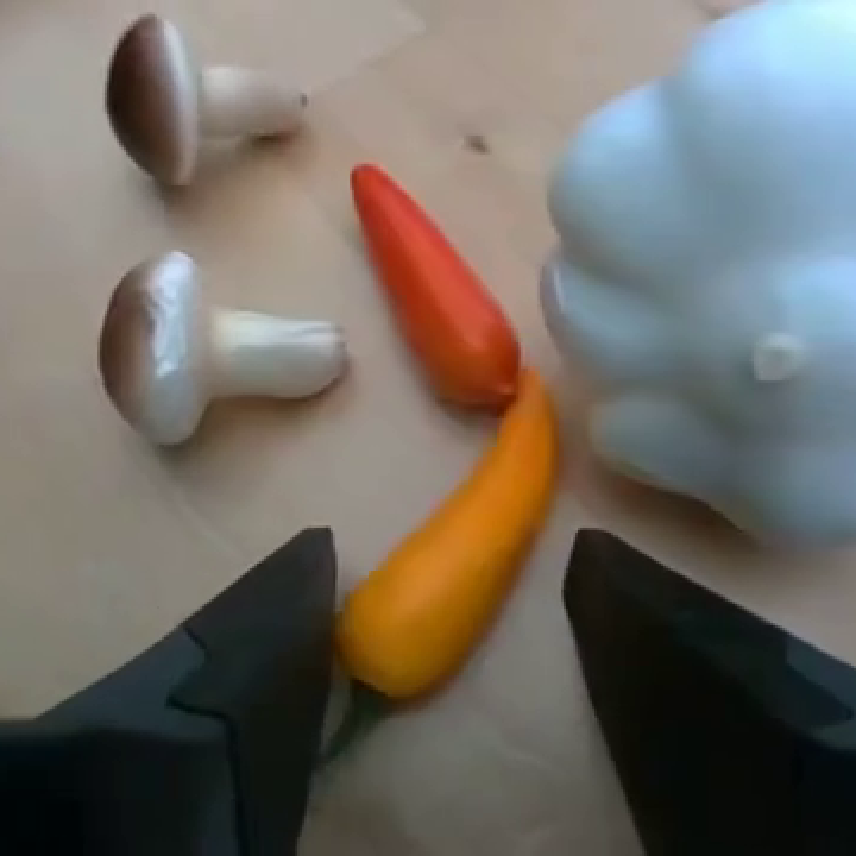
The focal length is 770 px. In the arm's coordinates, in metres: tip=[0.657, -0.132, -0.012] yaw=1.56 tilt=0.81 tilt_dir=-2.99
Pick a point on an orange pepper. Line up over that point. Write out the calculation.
Orange pepper: at (455, 552)
Where the gripper would land: (464, 562)
Error right in the picture ≈ 0.001 m
Error up in the picture ≈ -0.005 m
Picture right, in the arm's axes = (cos(yaw), sin(yaw)) = (cos(1.56), sin(1.56)) = (0.011, 1.000)
Picture up, in the arm's axes = (-sin(yaw), cos(yaw)) = (-1.000, 0.011)
Move = error right × picture right + error up × picture up = 0.001 × (0.011, 1.000) + (-0.005) × (-1.000, 0.011) = (0.005, 0.001) m
Target = tip + move = (0.657, -0.132) + (0.005, 0.001) = (0.662, -0.131) m
Distance to move = √(0.005² + 0.001²) = 0.005 m
Already lined up (within 0.02 m)? 0.005 < 0.02, so yes
